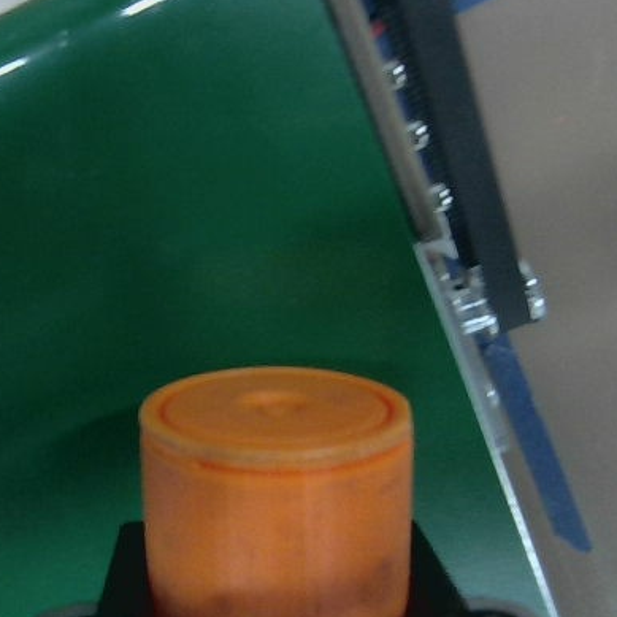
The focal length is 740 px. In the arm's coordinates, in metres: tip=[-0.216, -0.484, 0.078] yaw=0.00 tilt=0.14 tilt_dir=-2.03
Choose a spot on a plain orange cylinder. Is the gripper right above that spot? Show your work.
Plain orange cylinder: at (276, 468)
Where the gripper would land: (265, 518)
Gap right in the picture: about 0.001 m
Gap up in the picture: about 0.041 m
Picture right, in the arm's axes = (cos(yaw), sin(yaw)) = (cos(0.00), sin(0.00)) = (1.000, 0.000)
Picture up, in the arm's axes = (-sin(yaw), cos(yaw)) = (0.000, 1.000)
Move = gap right * picture right + gap up * picture up = 0.001 * (1.000, 0.000) + 0.041 * (0.000, 1.000) = (0.001, 0.041) m
Target = tip + move = (-0.216, -0.484) + (0.001, 0.041) = (-0.215, -0.443) m
Distance to move = sqrt(0.001^2 + 0.041^2) = 0.041 m
Lined up (within 0.02 m)? 0.041 >= 0.02, so no
